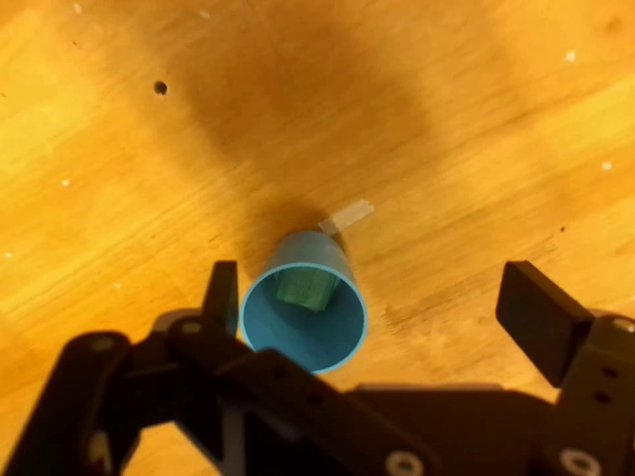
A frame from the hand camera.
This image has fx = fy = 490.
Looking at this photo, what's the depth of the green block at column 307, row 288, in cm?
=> roughly 34.4 cm
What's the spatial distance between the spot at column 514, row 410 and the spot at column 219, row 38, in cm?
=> roughly 28.8 cm
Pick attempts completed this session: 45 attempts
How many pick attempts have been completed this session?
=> 45 attempts
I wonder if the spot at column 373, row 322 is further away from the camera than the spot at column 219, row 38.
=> yes
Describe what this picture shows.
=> A black robot gripper is positioned over a wooden surface, with a blue cup holding a green block near its left finger.
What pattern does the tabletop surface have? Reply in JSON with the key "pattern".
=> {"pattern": "wood grain"}
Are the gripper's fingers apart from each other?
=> Yes, they are apart.
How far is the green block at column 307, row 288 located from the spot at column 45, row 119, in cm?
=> roughly 22.1 cm
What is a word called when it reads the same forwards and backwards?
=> It is called a palindrome.
